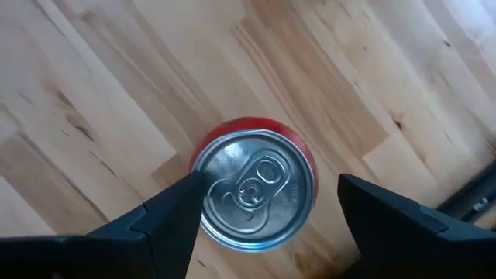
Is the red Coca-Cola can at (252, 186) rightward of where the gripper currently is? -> No.
